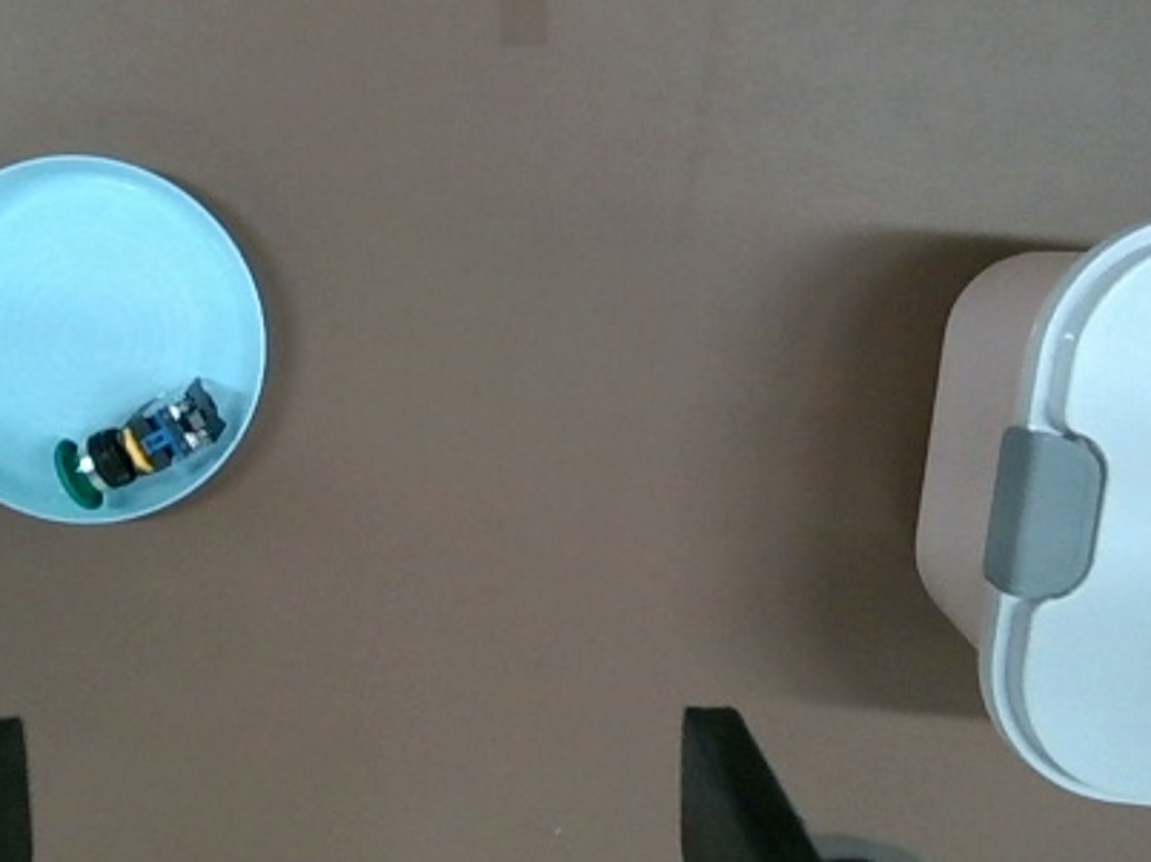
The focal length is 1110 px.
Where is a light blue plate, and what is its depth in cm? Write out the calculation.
Position in the image: (70, 290)
Edges: (80, 158), (80, 522)
Span in the image = 522 − 158 = 364 px
Physical span ≈ 18.3 cm
Distance from the camera = focal length × physical span / span in the image = 1110 × 18.3 / 364 = 55.8 cm
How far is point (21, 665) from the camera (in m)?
0.591
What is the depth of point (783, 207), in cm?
55.9
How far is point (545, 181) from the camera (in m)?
0.558
